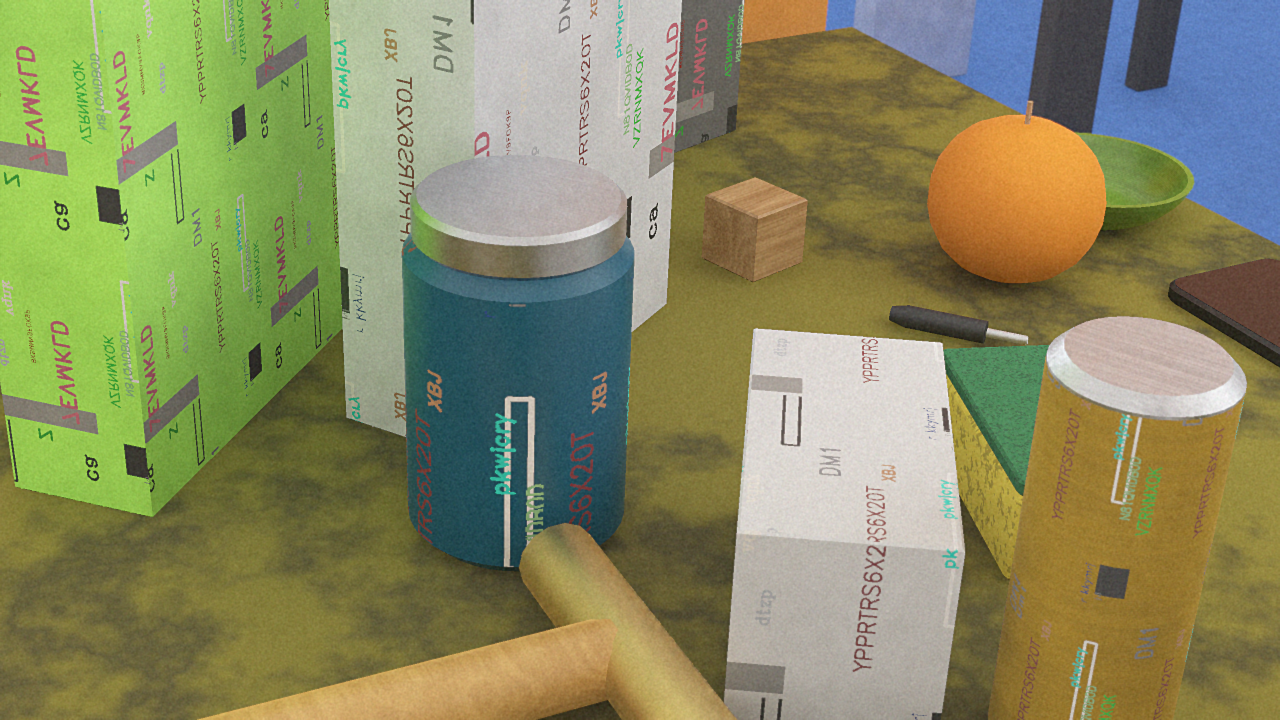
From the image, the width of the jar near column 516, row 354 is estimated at 7.4 cm.
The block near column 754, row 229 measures 4.5 cm across.
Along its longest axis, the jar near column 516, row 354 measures 13.9 cm.
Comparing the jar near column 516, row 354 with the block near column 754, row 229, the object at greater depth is the block.
